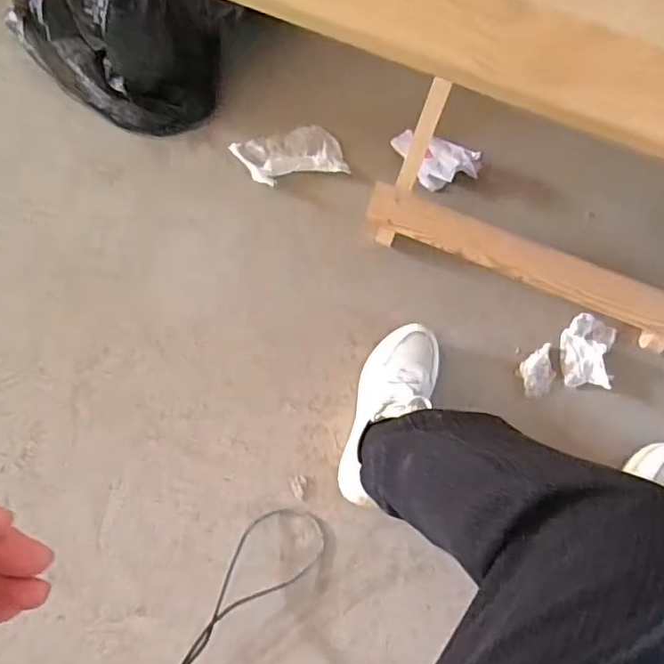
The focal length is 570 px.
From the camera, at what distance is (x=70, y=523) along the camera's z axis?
751mm

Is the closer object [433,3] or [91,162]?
[433,3]

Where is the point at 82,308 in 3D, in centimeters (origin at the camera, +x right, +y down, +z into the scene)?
(-36.4, -3.4, 83.7)

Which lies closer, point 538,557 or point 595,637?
point 595,637

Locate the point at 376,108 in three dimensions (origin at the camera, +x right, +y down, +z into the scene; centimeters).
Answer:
(7.0, -35.4, 91.2)

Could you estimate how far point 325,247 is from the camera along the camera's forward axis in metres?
0.86

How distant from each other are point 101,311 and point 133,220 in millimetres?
148

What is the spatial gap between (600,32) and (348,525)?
24.53 inches

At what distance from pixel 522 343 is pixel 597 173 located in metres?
0.28

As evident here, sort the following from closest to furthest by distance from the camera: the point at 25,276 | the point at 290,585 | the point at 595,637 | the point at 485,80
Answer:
the point at 595,637 < the point at 485,80 < the point at 290,585 < the point at 25,276

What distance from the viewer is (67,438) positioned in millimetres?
780

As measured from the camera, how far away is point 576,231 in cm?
91.5

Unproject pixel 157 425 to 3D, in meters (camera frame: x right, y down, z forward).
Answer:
(-0.237, 0.128, 0.783)

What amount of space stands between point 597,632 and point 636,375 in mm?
611

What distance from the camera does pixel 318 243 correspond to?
0.87 m

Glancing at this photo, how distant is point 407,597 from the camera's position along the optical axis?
0.75m

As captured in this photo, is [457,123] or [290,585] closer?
[290,585]

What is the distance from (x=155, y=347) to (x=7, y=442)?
0.754 ft

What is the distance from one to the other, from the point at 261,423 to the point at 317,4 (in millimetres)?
559

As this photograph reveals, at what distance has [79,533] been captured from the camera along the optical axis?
748 mm

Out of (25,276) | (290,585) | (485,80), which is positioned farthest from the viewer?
(25,276)

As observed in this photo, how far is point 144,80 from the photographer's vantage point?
0.84 m

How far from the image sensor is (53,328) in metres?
0.83
